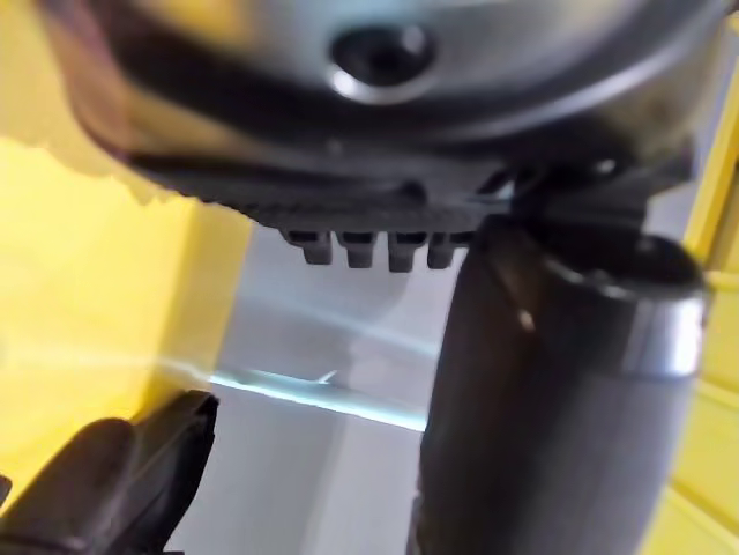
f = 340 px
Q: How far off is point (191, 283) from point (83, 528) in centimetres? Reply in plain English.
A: ~6.1 cm
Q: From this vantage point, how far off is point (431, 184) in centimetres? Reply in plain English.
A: It's about 5.9 cm away.
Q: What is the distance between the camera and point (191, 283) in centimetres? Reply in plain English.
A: 10.1 cm from the camera.
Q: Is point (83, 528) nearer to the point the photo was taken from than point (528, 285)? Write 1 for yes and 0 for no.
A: 0
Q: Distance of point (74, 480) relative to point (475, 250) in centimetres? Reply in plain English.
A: They're about 10.0 cm apart.
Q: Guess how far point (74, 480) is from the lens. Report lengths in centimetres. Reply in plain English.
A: Point (74, 480) sits about 7.6 cm away.
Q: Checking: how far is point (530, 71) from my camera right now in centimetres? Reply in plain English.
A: Depth: 4.7 cm.
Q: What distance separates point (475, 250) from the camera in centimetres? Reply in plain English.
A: Looks like 6.0 cm.
